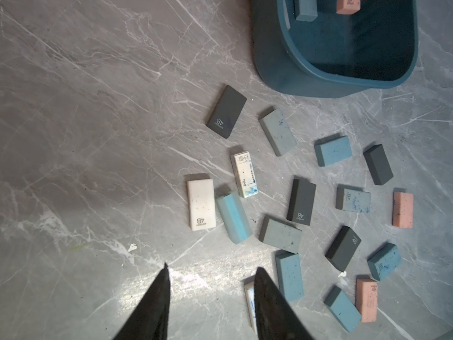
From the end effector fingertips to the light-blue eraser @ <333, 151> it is 21.1cm.
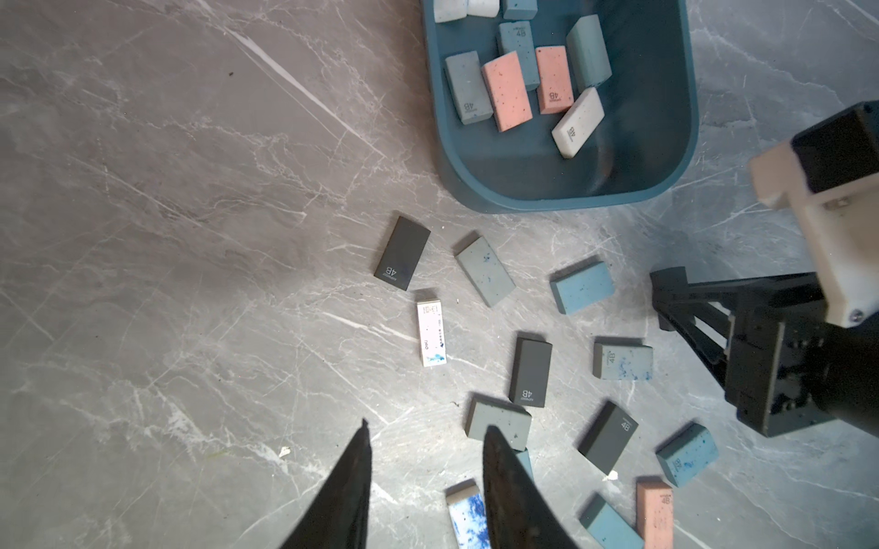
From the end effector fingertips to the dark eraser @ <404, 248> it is 13.8cm.
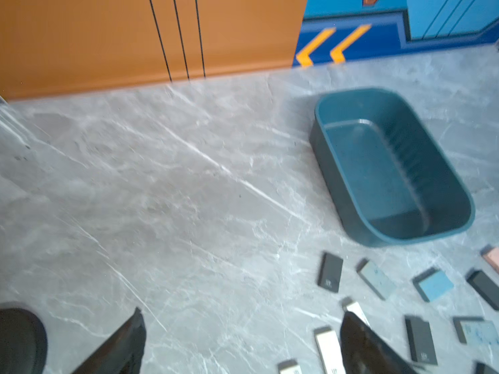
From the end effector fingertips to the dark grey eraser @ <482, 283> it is 39.5cm.
